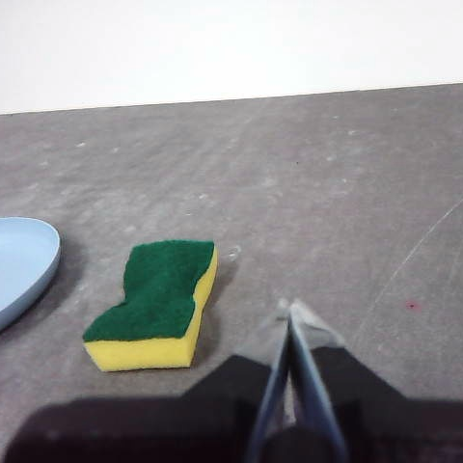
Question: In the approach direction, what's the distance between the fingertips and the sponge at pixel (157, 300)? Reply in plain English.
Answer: 5.6 inches along the approach axis.

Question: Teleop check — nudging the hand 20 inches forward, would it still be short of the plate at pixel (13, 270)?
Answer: Nope.

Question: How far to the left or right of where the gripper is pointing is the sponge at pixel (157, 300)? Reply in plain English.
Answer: 3.5 inches to the left, approximately.

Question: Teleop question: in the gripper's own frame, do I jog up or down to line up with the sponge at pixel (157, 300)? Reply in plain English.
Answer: It's down.

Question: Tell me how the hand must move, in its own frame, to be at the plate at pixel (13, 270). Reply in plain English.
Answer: Go 10.0 inches to the left, 4.2 inches down and 9.6 inches forward.

